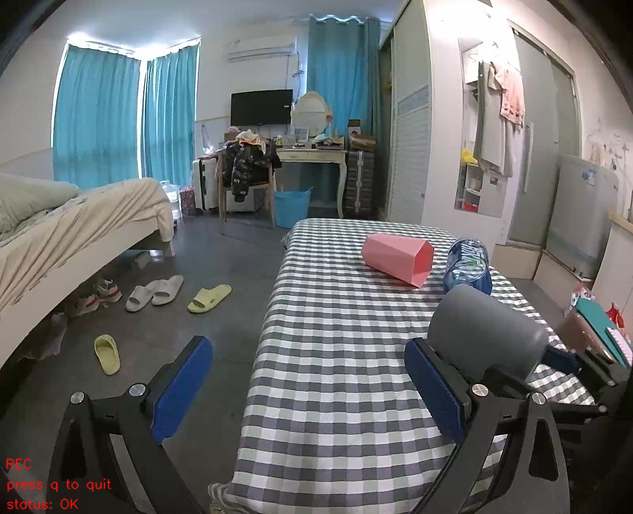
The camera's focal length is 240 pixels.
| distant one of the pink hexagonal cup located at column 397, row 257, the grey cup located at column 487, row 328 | pink hexagonal cup |
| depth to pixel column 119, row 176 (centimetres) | 236 |
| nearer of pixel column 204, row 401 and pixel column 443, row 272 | pixel column 443, row 272 |
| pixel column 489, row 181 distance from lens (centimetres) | 113 |
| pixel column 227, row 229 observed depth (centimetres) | 211 |
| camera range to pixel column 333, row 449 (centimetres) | 13 |
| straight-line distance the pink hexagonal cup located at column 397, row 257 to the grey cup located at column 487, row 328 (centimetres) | 17 |
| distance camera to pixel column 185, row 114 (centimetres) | 250 |
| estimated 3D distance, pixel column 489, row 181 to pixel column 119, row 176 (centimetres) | 393 |
